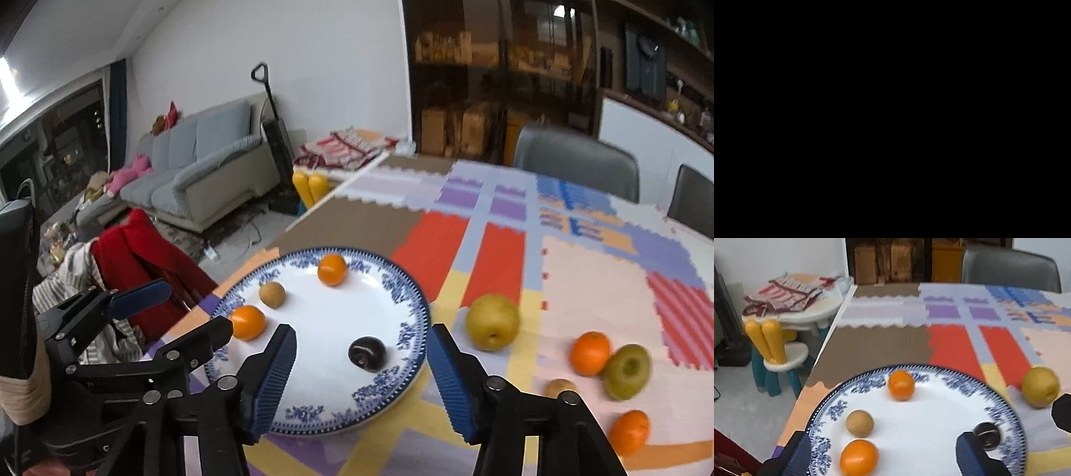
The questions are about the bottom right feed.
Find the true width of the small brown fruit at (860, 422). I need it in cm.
2.8 cm
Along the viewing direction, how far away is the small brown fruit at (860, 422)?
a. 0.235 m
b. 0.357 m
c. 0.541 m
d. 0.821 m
a.
